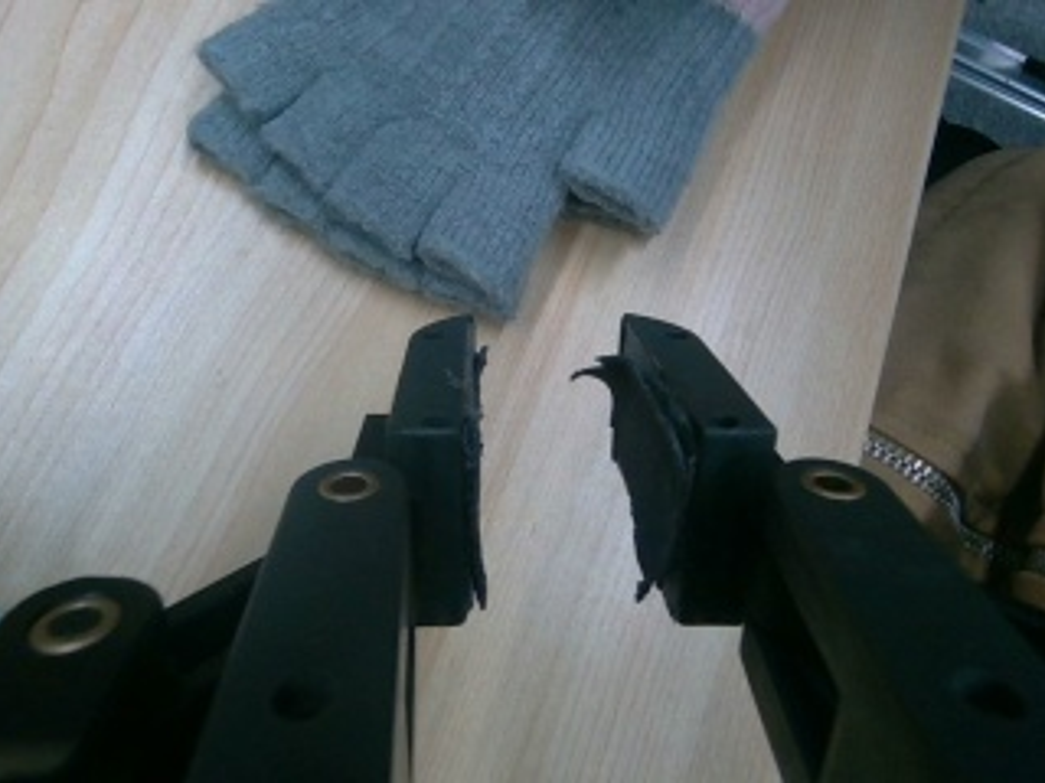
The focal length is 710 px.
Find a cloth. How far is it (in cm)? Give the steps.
Pixel: (416, 122)
Opposite edges: (210, 158), (693, 158)
Size in pixels = 693 - 210 = 483 px
Actual size ~ 12.0 cm
Depth = focal length * actual size / size in pixels = 710 * 12.0 / 483 = 17.6 cm
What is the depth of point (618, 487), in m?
0.171
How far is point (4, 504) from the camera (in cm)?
15.1
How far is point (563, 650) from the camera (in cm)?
15.9
